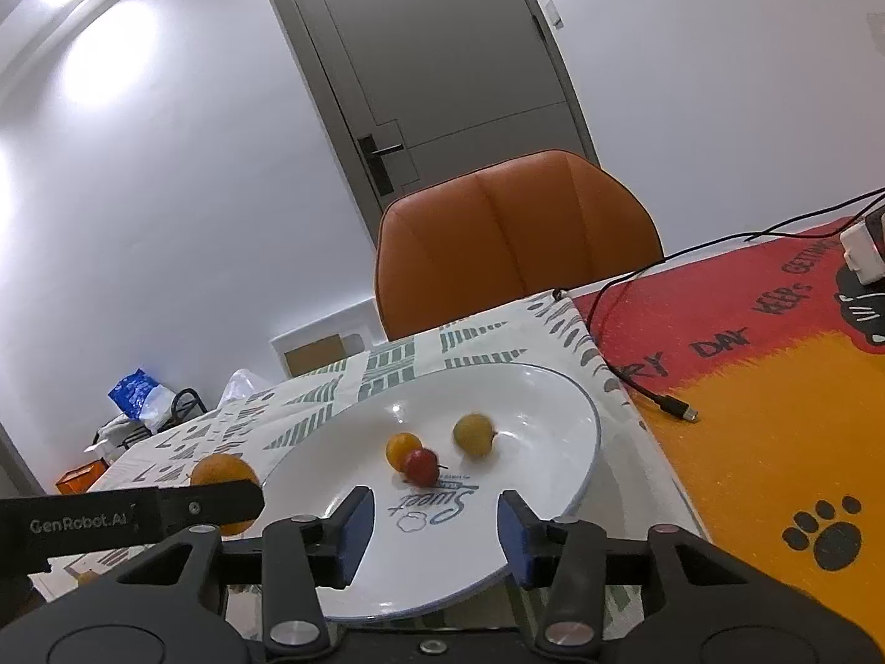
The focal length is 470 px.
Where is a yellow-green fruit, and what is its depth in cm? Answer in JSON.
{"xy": [474, 432], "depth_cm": 28.0}
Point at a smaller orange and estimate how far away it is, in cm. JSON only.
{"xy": [400, 446], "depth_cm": 28.1}
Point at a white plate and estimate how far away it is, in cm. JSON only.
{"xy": [435, 548], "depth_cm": 23.2}
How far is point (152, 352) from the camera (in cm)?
183.7
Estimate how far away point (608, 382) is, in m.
0.277
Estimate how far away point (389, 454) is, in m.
0.285
